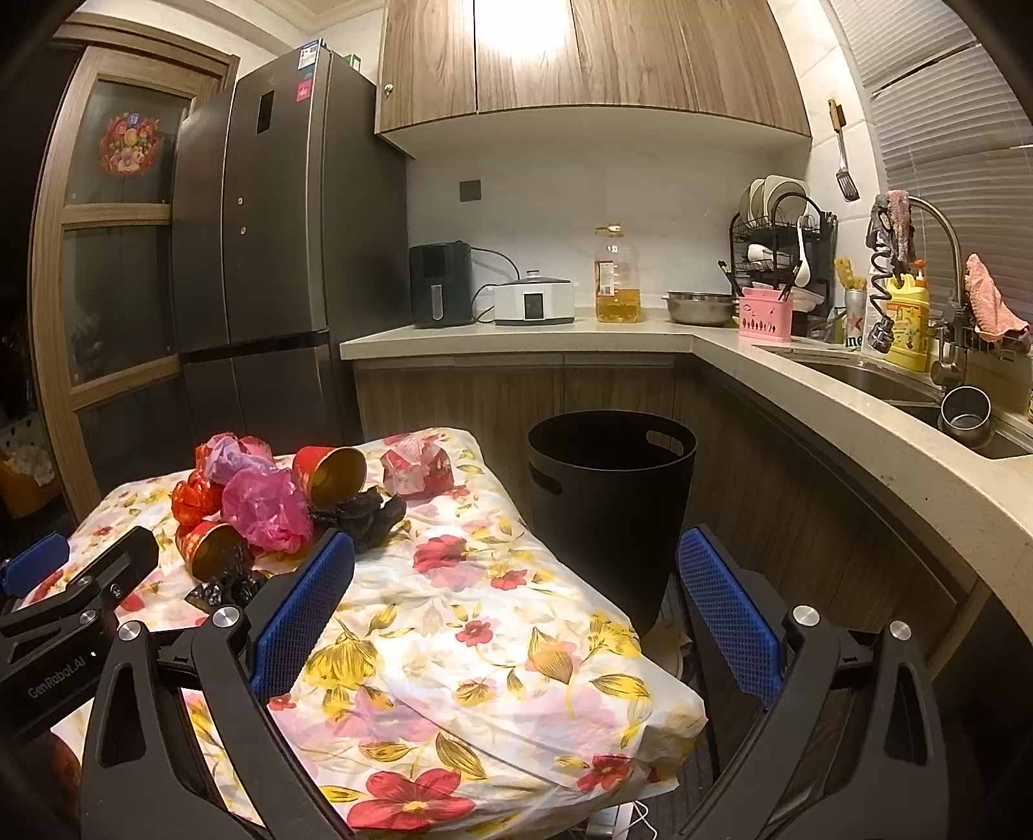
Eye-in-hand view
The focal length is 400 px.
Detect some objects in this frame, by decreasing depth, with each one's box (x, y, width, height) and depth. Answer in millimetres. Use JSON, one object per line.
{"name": "black air fryer", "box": [409, 241, 65, 87], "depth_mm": 1284}
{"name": "cooking oil bottle", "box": [595, 224, 46, 99], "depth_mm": 1234}
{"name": "stainless steel bowl", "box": [664, 291, 70, 35], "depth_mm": 1221}
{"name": "white rice cooker", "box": [494, 278, 81, 48], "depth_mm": 1200}
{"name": "black dish rack", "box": [729, 193, 108, 123], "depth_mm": 950}
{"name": "gray refrigerator", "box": [172, 43, 239, 411], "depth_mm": 865}
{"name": "pink plastic bag", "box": [381, 435, 74, 63], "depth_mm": 511}
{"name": "black trash can", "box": [528, 410, 168, 225], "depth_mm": 413}
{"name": "red paper cup", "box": [292, 446, 75, 62], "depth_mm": 393}
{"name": "pink plastic bag", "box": [202, 433, 72, 52], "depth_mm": 348}
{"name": "pink plastic bag", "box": [222, 465, 91, 89], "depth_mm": 346}
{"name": "red plastic bag", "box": [171, 470, 51, 57], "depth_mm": 331}
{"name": "red paper cup", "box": [175, 520, 70, 62], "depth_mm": 299}

